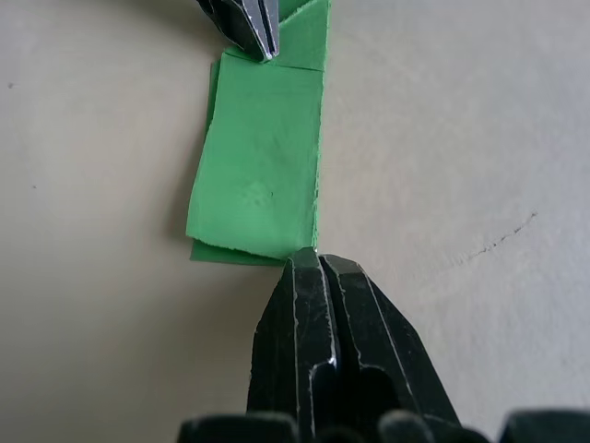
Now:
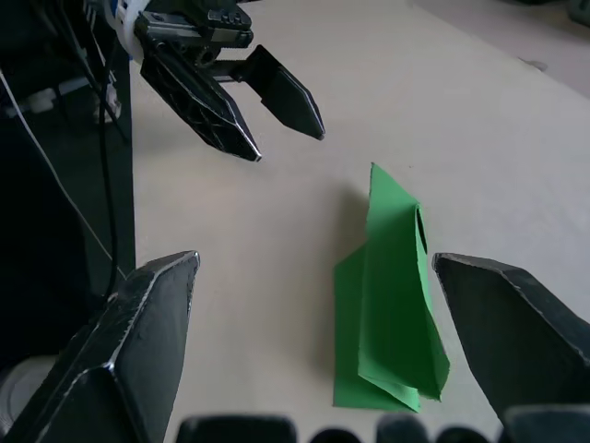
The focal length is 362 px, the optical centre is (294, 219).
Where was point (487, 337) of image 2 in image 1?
on the gripper
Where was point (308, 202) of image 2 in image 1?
out of view
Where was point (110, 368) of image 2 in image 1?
on the gripper
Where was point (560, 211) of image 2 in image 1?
[535, 14]
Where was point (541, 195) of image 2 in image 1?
out of view
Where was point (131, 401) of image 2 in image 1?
on the gripper
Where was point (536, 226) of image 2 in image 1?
[502, 30]
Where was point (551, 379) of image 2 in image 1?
on the gripper
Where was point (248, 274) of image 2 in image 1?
[62, 57]
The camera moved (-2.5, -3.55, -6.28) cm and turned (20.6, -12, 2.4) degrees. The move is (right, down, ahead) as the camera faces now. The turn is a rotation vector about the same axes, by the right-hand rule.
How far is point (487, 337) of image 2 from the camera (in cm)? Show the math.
In image 1: it moves with the camera, so can't triangulate
Estimated depth ≈ 7.9 cm
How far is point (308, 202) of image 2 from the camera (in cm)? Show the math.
In image 1: out of view, so can't triangulate
Estimated depth ≈ 24.6 cm
